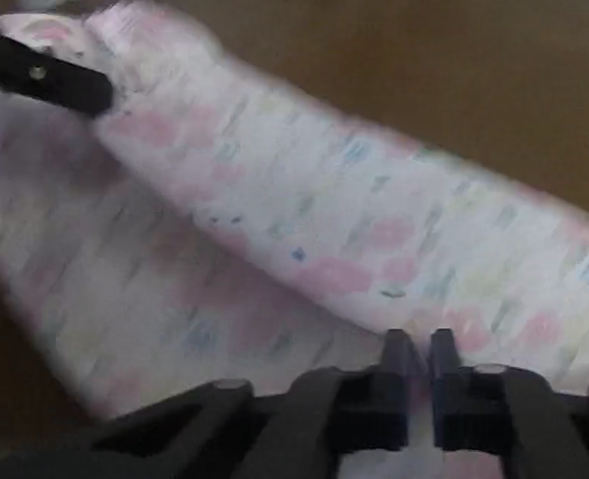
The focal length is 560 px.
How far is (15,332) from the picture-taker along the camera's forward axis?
21.7cm

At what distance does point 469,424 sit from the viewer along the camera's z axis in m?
0.087

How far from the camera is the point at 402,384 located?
0.096 m

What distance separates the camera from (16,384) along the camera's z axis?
20.0cm

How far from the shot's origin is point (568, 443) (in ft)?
0.215
